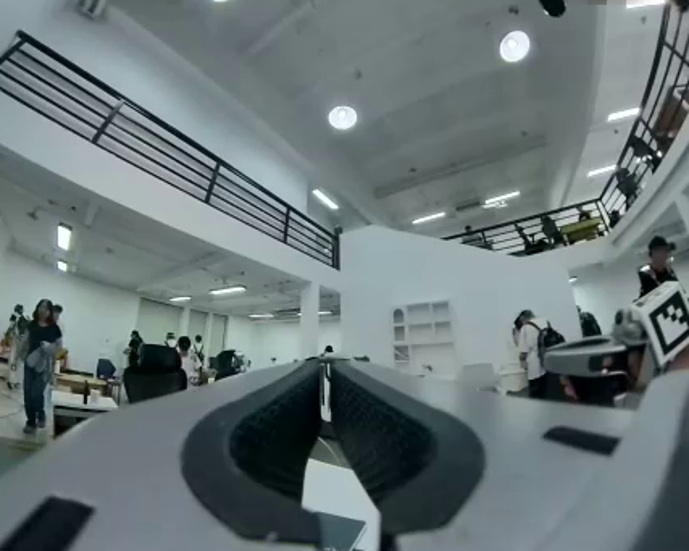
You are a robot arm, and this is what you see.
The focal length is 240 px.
### Any idea how far the surface at x=465, y=96 is from the surface at x=463, y=188? Measure in meters. Round it. Answer in JSON.
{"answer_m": 3.3}

### what depth is the surface at x=465, y=96 at
Measure in meters. Round it. Answer in JSON.
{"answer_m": 4.1}

### Tell me how far into the scene the surface at x=463, y=188 sits, measured from the camera. Measure in meters. Round it. Answer in JSON.
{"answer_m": 7.0}

### From this vantage point, how far off is the surface at x=113, y=346? Measure in meters. Round it. Answer in JSON.
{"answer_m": 4.8}

### How much is the distance from the surface at x=113, y=346 to the surface at x=499, y=41? Measure in meters. Round it. Answer in JSON.
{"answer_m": 11.0}

### Which is closer: the surface at x=167, y=71, the surface at x=397, y=176? Answer in JSON.
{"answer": "surface at x=167, y=71"}

### how far is it the surface at x=167, y=71 to the surface at x=317, y=341
Measure in meters. Round it. Answer in JSON.
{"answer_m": 5.0}

